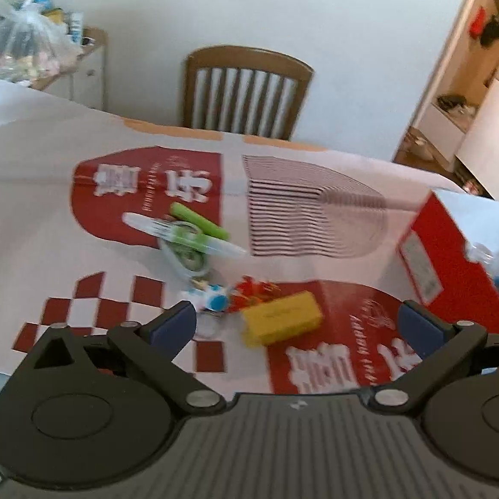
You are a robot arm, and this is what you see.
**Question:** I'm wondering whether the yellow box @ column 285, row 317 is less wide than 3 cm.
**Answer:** no

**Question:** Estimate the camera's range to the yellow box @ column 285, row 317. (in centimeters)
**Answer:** Close to 28.8 cm.

